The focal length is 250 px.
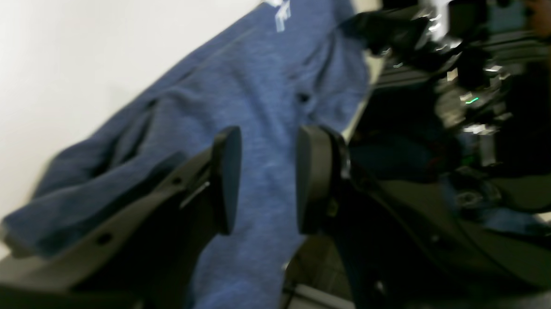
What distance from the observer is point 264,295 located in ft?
0.76

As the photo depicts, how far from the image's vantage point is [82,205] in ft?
0.42

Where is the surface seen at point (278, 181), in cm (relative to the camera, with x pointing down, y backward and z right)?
(2.6, -23.8, 0.3)

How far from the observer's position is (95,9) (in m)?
0.14

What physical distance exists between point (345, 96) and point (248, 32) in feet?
0.47

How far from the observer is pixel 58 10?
0.426 ft

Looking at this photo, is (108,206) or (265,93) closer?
(108,206)

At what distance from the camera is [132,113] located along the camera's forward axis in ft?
0.50

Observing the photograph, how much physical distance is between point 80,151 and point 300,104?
186 mm

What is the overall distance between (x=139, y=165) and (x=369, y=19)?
305mm

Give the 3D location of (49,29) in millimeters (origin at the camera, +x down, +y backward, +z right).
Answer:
(-62, -127, -113)

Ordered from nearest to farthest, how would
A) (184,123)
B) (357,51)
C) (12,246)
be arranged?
(12,246) < (184,123) < (357,51)

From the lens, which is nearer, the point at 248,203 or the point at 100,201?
the point at 100,201

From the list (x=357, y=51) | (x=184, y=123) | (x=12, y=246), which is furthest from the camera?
(x=357, y=51)

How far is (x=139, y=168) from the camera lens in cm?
14.7

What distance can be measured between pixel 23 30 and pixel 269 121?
15.7cm

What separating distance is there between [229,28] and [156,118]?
99 mm

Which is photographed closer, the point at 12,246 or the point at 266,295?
the point at 12,246

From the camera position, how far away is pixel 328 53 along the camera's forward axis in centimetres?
30.2

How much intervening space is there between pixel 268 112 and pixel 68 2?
14.3 centimetres

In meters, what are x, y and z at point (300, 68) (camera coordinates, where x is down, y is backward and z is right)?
(-0.091, -0.266, 0.026)

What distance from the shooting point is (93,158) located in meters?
0.14

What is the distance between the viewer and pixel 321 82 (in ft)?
0.94
